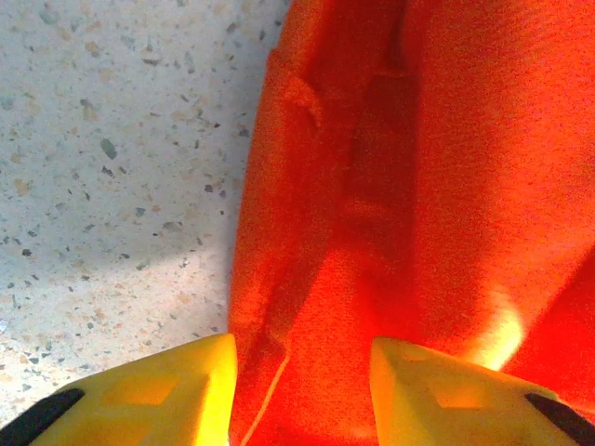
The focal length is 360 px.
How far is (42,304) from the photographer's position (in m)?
0.113

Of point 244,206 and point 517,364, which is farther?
point 517,364

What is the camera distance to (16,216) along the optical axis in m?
0.103

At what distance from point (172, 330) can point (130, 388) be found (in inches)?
2.27

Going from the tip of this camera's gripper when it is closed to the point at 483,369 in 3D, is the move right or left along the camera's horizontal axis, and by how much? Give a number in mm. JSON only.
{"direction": "right", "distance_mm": 35}

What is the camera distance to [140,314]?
0.121 metres

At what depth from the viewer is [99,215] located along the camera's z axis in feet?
0.350

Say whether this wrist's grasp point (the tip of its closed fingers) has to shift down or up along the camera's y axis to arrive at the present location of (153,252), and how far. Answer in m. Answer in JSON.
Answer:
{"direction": "up", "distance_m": 0.025}

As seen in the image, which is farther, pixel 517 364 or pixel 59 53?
pixel 517 364

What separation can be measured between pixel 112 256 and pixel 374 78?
96 mm

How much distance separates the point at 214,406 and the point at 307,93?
0.081 metres

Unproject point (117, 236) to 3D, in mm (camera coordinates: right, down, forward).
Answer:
(-55, 4, 110)

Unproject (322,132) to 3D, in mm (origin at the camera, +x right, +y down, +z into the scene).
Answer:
(7, -27, 108)

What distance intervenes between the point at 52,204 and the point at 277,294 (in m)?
0.072

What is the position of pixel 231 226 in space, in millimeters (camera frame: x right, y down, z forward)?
(-21, 1, 115)

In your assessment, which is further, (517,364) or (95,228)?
(517,364)

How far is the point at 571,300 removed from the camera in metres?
0.125

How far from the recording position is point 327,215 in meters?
0.116

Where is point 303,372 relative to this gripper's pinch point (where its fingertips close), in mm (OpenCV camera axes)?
(1, 20, 37)

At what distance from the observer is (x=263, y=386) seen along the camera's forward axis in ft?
0.409

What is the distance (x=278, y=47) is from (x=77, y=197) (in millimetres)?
71

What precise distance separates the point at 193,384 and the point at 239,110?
7.2cm

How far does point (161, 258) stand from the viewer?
0.115 metres

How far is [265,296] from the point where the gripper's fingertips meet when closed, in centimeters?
3.0

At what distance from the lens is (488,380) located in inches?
2.63
